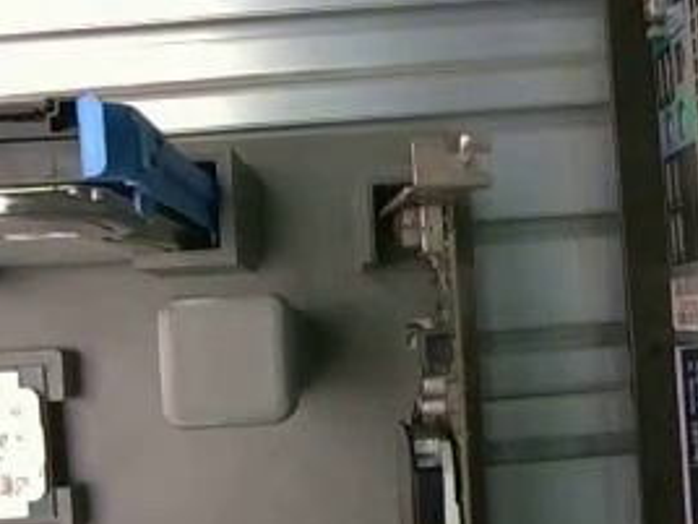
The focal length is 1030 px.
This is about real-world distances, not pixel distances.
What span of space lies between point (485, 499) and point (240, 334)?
0.171 meters

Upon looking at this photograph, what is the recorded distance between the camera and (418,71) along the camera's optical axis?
1.229ft

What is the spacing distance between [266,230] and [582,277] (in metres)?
0.114

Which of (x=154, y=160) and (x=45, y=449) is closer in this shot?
(x=154, y=160)

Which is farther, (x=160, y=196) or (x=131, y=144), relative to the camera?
(x=160, y=196)

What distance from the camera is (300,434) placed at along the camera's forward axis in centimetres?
36.3

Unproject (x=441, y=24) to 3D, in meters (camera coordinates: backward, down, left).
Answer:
(-0.375, -0.085, -0.034)

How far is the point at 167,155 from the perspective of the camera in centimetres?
26.3

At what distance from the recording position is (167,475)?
363 mm

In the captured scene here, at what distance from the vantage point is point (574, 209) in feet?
1.208

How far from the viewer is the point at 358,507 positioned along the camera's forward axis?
0.361 metres

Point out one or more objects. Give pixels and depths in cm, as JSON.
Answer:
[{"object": "grey tray", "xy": [115, 488], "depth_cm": 36.3}]

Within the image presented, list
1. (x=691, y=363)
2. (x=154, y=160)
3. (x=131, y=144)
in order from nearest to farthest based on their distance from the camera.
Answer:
(x=131, y=144)
(x=154, y=160)
(x=691, y=363)

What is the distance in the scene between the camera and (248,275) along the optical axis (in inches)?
14.49

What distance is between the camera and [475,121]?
0.373 metres

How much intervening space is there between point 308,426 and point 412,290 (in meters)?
0.061

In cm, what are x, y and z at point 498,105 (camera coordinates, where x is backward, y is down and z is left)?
(-37.2, -5.6, -5.4)

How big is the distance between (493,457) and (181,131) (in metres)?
0.163
